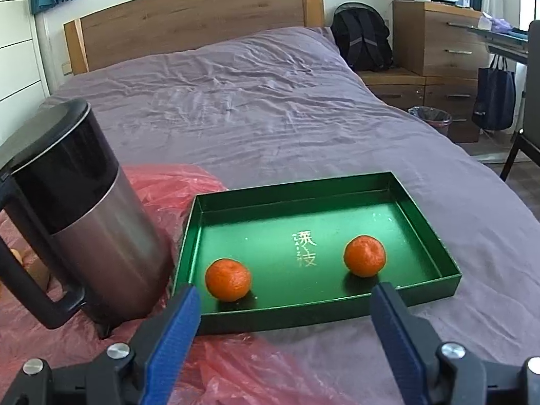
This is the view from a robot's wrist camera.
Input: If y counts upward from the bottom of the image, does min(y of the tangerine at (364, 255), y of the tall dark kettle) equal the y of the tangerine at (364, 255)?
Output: Yes
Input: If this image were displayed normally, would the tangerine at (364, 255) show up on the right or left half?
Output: Right
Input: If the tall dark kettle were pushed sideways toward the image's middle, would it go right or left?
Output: Right
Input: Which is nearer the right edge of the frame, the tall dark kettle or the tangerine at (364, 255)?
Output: The tangerine
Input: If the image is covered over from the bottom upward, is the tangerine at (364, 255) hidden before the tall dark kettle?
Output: Yes
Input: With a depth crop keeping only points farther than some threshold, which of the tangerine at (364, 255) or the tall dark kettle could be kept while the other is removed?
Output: The tangerine
